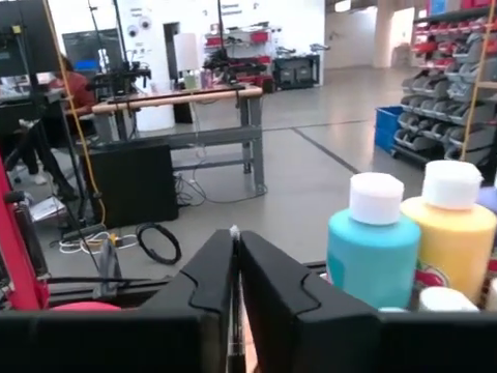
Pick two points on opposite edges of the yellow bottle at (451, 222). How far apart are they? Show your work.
Physical size ≈ 8.6 cm
Opposite edges: (430, 163), (479, 297)
Size in the image = sqrt((479 - 430)^2 + (297 - 163)^2) = 143 px
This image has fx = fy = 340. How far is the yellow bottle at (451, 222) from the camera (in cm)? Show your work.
Distance = focal length * physical size / size in the image = 340 * 8.6 / 143 = 20.4 cm
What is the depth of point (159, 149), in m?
2.31
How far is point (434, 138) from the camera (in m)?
2.77
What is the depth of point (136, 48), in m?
4.42
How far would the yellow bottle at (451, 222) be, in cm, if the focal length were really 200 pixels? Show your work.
Distance = focal length * physical size / size in the image = 200 * 8.6 / 143 = 12.0 cm
